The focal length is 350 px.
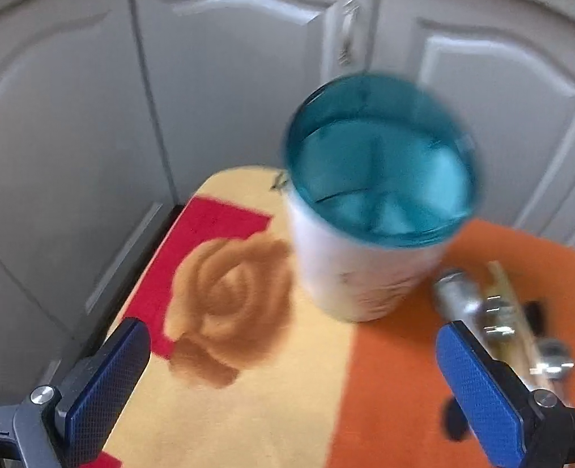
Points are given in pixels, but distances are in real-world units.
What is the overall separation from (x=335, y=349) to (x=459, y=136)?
173 mm

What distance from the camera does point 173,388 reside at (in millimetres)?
218

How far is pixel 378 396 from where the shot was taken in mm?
218

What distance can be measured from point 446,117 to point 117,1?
609mm

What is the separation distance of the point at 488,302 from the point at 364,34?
1.425 ft

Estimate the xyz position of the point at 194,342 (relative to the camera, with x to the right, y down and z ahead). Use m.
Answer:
(-0.069, 0.080, 0.242)

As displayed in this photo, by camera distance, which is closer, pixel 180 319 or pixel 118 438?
pixel 118 438

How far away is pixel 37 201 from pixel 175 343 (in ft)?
1.405

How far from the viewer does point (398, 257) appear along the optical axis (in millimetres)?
180

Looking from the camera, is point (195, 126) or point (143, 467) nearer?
point (143, 467)

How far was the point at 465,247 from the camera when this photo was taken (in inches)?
12.02

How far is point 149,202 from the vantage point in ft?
2.746

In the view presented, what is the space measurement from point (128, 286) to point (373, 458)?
784 millimetres

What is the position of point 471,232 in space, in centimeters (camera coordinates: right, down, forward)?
(18.5, -0.1, 31.7)

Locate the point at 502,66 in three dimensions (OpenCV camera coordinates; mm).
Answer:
(338, -264, 428)

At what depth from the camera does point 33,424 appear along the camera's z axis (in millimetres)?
54

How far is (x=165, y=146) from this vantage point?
0.806 m

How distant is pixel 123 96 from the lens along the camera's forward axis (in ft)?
2.013

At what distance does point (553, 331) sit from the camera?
24.3cm

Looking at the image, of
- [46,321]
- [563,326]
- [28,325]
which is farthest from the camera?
[46,321]

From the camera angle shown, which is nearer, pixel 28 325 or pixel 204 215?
pixel 204 215

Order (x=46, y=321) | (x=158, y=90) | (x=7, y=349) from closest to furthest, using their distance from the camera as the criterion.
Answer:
(x=7, y=349)
(x=46, y=321)
(x=158, y=90)

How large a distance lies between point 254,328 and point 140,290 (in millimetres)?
100
